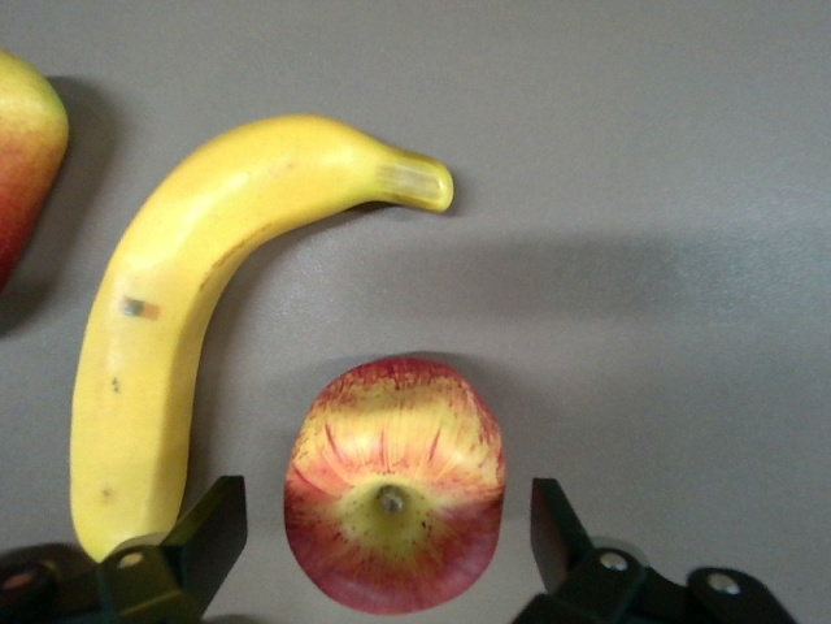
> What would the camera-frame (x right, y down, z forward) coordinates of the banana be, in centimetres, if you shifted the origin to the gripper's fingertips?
(-3.6, -10.8, -0.4)
